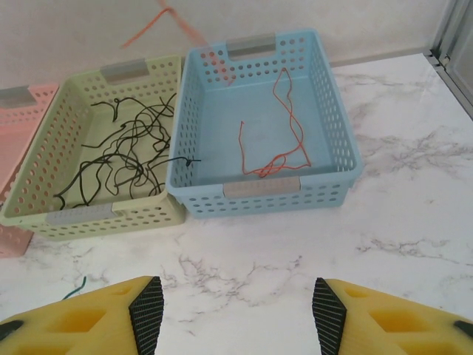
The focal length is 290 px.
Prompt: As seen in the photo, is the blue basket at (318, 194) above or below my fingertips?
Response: above

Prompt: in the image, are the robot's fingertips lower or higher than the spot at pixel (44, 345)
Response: higher

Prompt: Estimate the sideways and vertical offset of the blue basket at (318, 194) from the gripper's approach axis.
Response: right: 91 mm, down: 86 mm

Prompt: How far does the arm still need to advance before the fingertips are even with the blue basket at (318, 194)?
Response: 222 mm

